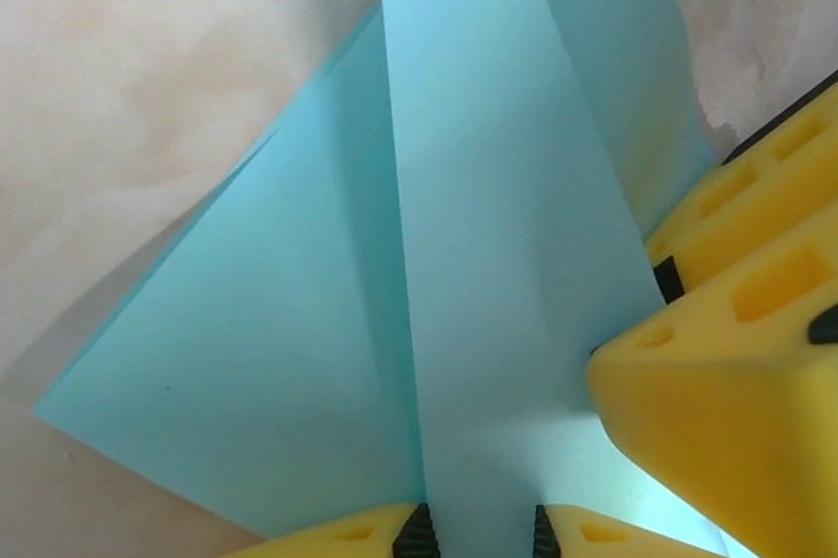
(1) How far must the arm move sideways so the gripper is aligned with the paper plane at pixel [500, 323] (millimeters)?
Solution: right 3
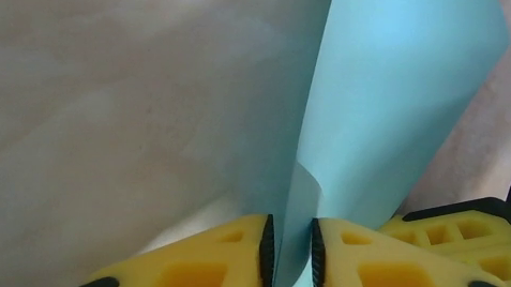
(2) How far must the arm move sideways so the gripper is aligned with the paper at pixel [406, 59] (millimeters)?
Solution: right 38
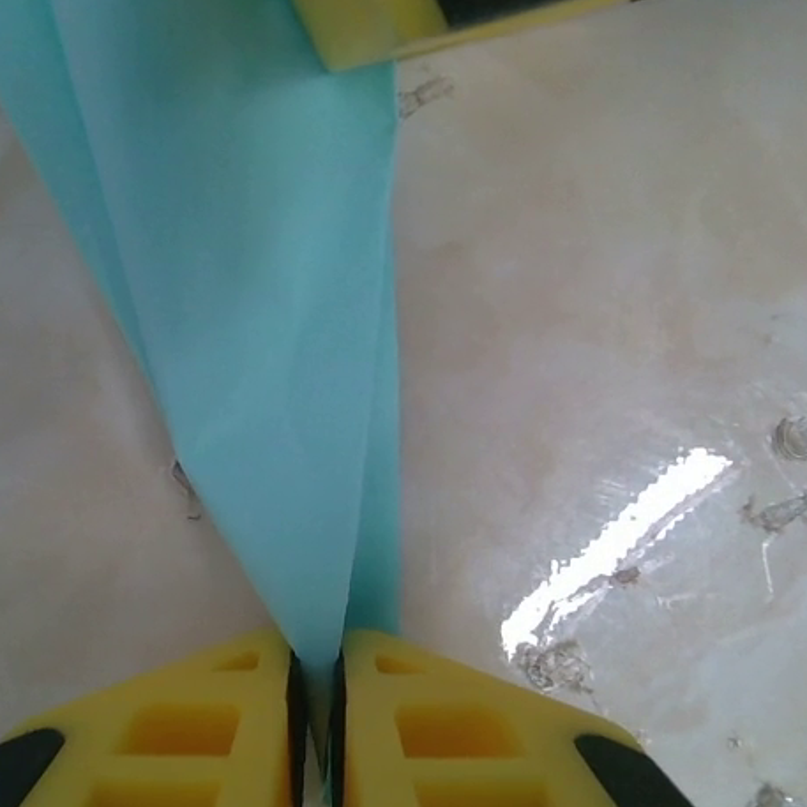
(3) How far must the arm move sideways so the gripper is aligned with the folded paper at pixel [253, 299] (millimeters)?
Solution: left 9
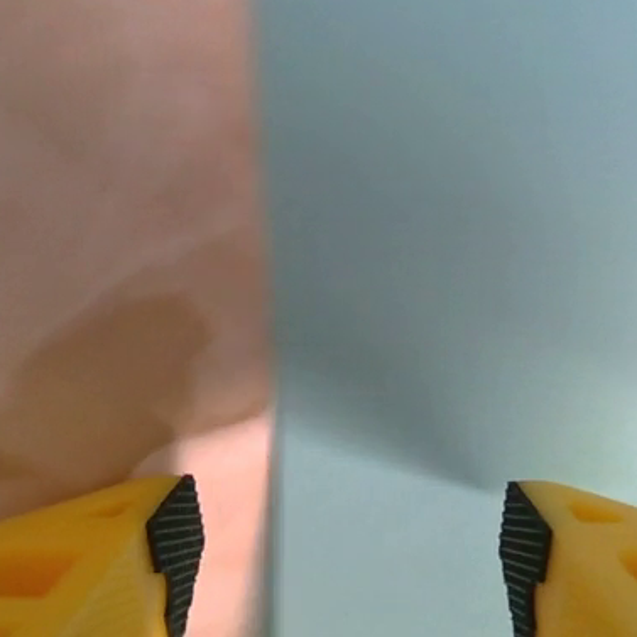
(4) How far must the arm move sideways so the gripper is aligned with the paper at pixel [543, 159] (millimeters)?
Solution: right 34
